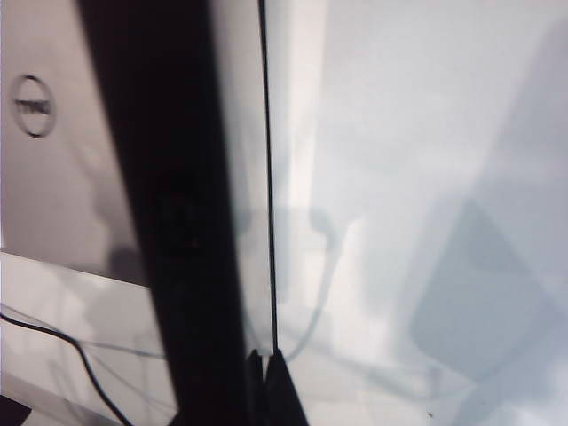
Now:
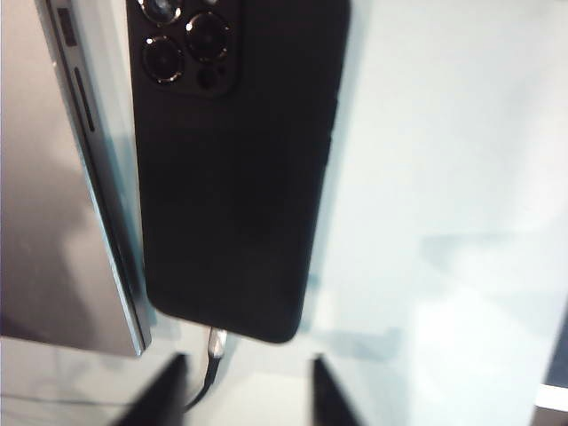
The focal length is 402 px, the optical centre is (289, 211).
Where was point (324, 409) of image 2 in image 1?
on the gripper
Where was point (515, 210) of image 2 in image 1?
out of view
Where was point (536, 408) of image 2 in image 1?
out of view
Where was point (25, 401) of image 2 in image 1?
[124, 359]
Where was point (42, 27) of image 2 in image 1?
out of view
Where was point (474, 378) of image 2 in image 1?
out of view
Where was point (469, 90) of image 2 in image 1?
out of view
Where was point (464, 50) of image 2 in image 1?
out of view
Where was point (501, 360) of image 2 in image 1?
out of view
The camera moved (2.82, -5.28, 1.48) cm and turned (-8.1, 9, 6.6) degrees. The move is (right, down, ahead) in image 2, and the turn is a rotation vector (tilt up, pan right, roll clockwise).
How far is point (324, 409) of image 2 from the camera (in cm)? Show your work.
Same point in image 1: it moves with the camera, so can't triangulate
Depth by eye: about 7.8 cm
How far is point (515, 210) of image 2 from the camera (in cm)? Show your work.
Same point in image 1: out of view, so can't triangulate
Depth by eye: about 15.2 cm
